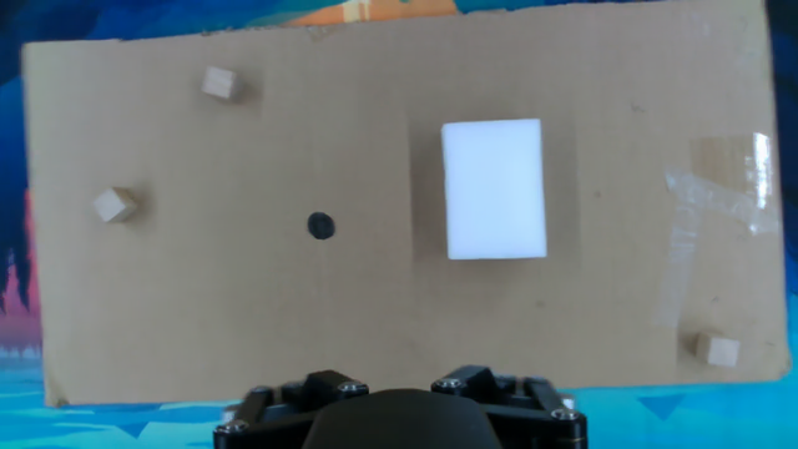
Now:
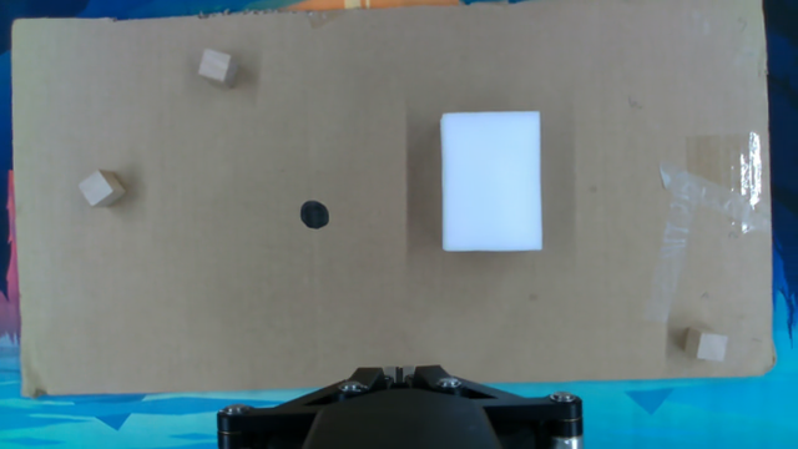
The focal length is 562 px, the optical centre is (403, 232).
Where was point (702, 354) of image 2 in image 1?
[713, 359]
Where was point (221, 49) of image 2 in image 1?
[224, 66]
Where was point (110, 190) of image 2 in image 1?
[123, 206]
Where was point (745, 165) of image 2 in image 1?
[751, 166]
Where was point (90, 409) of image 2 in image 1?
[110, 418]
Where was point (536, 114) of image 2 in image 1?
[537, 121]
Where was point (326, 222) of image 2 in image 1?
[332, 233]
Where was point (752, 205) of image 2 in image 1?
[761, 207]
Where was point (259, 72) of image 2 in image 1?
[264, 88]
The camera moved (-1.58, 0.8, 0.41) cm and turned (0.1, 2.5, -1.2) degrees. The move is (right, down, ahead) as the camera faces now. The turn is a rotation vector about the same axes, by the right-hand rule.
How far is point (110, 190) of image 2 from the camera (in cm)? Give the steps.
Match in image 1: (123, 206)
Lens distortion: small
Without the rotation = (123, 206) rotated by (-0.1, -2.5, 1.2) degrees = (92, 200)
Parallax in x = 92 − 110 = -18 px
Pixels from centre = 92 − 403 = -311 px
Depth = (focal length × move right − pixels from centre × move ahead) / parallax = (562 × (-1.58) − (-311) × 0.41) / (-18) = (-887.96 − (-127.51)) / (-18) = -760.45 / (-18) = 42.2 cm
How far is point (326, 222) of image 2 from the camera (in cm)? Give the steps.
Match in image 1: (332, 233)
Lens distortion: small
Without the rotation = (332, 233) rotated by (-0.1, -2.5, 1.2) degrees = (307, 232)
Parallax in x = 307 − 326 = -19 px
Pixels from centre = 307 − 403 = -96 px
Depth = (focal length × move right − pixels from centre × move ahead) / parallax = (562 × (-1.58) − (-96) × 0.41) / (-19) = (-887.96 − (-39.36)) / (-19) = -848.6 / (-19) = 44.7 cm
